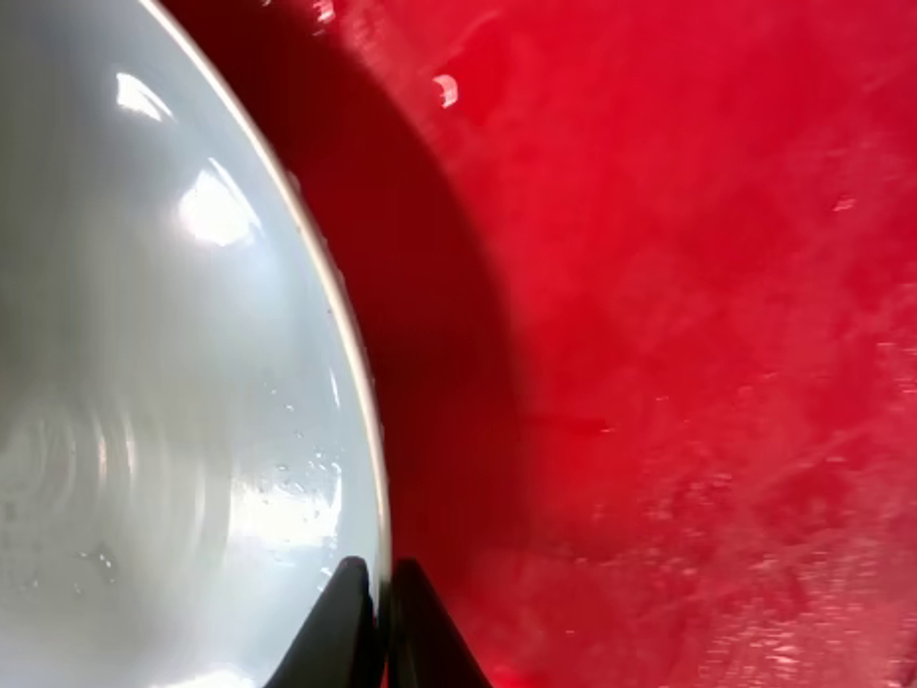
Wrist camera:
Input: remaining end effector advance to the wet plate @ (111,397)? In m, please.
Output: approximately 0.031 metres
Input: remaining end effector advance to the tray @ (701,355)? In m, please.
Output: approximately 0.008 metres
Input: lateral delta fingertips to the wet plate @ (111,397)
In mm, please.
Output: left 49 millimetres
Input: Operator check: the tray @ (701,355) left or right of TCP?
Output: right
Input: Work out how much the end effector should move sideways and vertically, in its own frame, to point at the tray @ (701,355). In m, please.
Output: right 0.045 metres, up 0.034 metres
